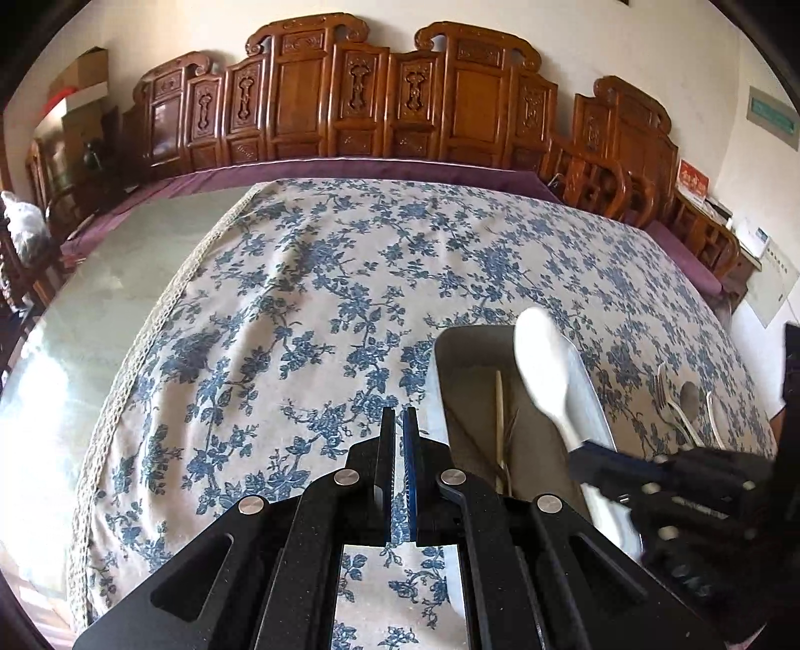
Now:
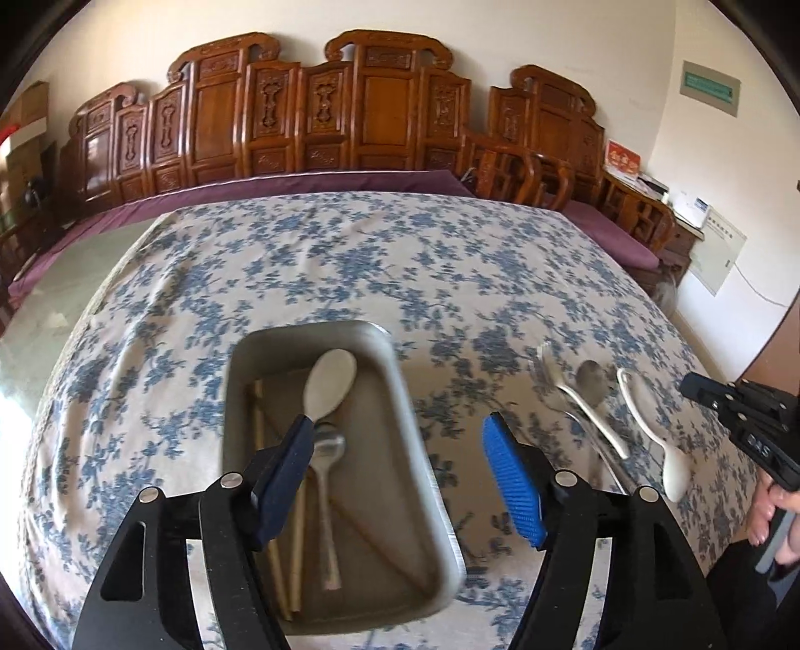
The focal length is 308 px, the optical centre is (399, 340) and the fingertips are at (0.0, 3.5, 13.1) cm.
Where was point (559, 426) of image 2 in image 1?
[669, 436]
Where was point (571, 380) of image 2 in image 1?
[676, 397]
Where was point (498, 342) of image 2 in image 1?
[624, 357]
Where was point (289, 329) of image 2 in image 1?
[474, 328]
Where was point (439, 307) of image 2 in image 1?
[577, 318]
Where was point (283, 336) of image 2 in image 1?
[467, 334]
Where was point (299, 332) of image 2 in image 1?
[481, 332]
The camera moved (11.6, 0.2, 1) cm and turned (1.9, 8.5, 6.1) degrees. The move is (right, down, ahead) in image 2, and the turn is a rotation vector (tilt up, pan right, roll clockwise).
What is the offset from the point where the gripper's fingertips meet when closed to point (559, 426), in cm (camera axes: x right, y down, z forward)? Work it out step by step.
Same point in image 1: (669, 436)
Lens distortion: too large to triangulate
Depth ≈ 25.1 cm
Right of the camera ≈ 14.9 cm
Down from the camera ≈ 8.0 cm
From the fingertips = (right, down, depth) - fingertips = (14.9, 8.0, 25.1) - (0.0, 3.5, 13.1) = (14.9, 4.5, 12.0) cm
Between the fingers? no
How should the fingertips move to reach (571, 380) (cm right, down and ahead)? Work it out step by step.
Same point in image 1: (676, 397)
Lens distortion: too large to triangulate
Depth ≈ 29.1 cm
Right of the camera ≈ 18.4 cm
Down from the camera ≈ 4.3 cm
From the fingertips = (right, down, depth) - fingertips = (18.4, 4.3, 29.1) - (0.0, 3.5, 13.1) = (18.4, 0.8, 16.0) cm
Between the fingers? no
